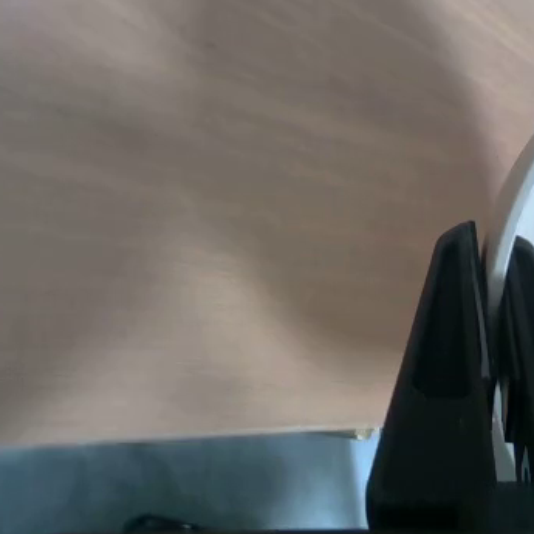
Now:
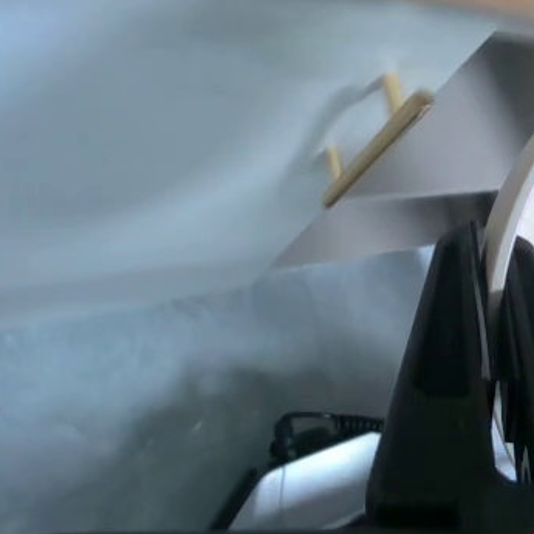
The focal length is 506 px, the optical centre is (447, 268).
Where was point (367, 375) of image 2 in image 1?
[244, 488]
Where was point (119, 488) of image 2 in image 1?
out of view
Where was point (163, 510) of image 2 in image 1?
out of view
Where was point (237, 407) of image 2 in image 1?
[86, 500]
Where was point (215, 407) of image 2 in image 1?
[61, 496]
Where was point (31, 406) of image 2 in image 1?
out of view
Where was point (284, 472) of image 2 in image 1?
out of view
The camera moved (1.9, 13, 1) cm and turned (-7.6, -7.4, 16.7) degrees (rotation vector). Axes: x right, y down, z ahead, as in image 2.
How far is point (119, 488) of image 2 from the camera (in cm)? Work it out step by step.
Match in image 1: out of view, so can't triangulate
Depth by eye ≈ 70.0 cm
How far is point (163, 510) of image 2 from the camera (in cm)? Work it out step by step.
Match in image 1: out of view, so can't triangulate
Depth by eye ≈ 72.4 cm
